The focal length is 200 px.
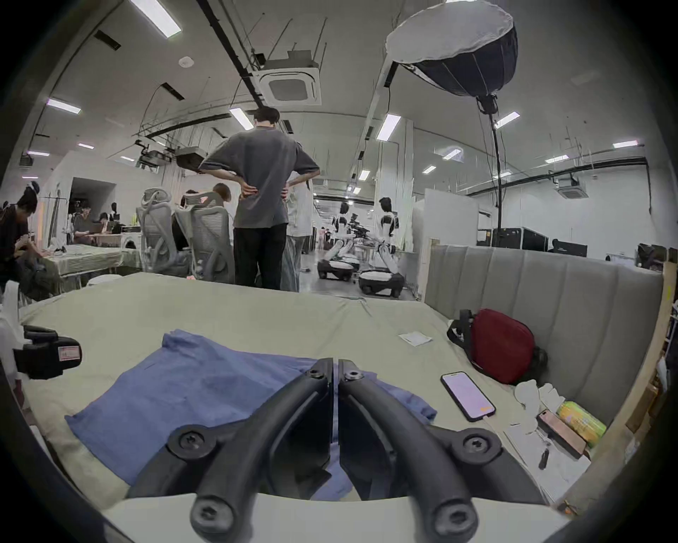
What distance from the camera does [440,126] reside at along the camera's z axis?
15.896 ft

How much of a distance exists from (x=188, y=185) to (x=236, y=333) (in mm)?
7610

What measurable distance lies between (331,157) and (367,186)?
5.383 feet

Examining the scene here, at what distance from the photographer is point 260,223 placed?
1050 millimetres

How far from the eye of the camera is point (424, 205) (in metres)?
2.908

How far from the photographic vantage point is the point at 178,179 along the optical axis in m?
5.154

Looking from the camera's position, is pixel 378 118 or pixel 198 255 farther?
pixel 378 118

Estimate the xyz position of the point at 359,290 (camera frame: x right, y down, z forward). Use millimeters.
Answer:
(336, 309, 3262)

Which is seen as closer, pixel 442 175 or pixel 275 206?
pixel 275 206

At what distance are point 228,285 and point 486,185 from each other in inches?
334.90

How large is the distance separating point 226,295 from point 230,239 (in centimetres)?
54.0

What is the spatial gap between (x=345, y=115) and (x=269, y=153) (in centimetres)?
600.7

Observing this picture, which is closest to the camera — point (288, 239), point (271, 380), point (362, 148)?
point (271, 380)

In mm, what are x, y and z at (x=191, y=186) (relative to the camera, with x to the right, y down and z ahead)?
(-5127, -2965, 5358)

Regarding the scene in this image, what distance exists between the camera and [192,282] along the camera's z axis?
3.208 feet

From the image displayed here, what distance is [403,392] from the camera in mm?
362

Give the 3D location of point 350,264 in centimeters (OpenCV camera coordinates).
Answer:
(23.4, -14.9, 412.1)

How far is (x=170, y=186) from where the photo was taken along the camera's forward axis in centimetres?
500.5

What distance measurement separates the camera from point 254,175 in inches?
39.63

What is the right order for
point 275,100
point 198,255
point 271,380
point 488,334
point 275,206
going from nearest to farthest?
point 271,380 → point 488,334 → point 275,206 → point 198,255 → point 275,100

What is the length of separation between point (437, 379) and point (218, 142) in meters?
8.055

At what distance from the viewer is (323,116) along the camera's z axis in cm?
516.5

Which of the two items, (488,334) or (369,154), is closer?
(488,334)
